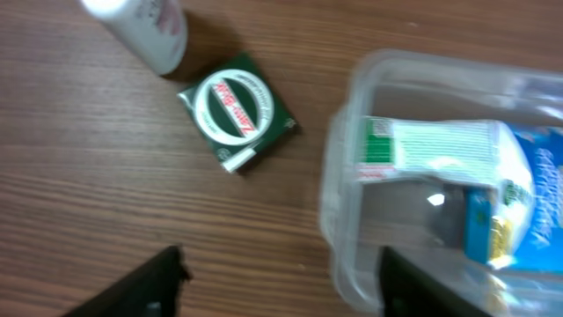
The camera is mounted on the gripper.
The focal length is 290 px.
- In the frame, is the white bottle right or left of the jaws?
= left
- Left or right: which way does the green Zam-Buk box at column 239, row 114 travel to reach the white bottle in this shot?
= left
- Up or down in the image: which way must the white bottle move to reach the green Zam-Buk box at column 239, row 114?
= down
